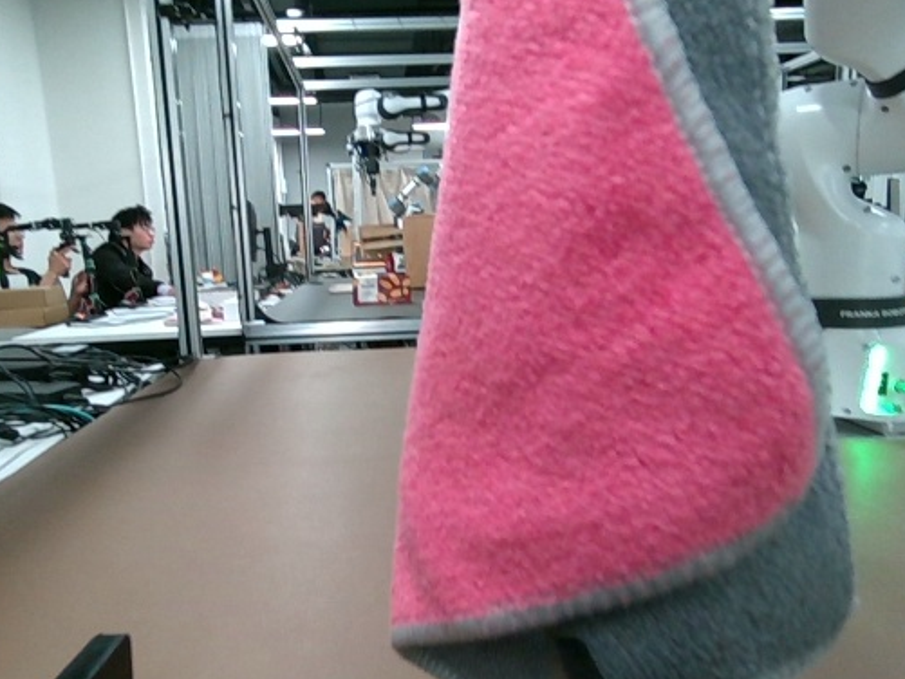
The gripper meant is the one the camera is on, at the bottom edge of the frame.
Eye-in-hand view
(1) how to center the jaws on the towel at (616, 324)? left or right, up or down, how much
Options: left 2.2 in; up 3.0 in | left 2.2 in; down 3.0 in | right 2.2 in; down 3.0 in | right 2.2 in; up 3.0 in
Solution: right 2.2 in; up 3.0 in
(2) Give the depth of the towel relative to the camera.
Options: 12.0 in | 5.5 in | 17.7 in | 8.1 in
Solution: 5.5 in
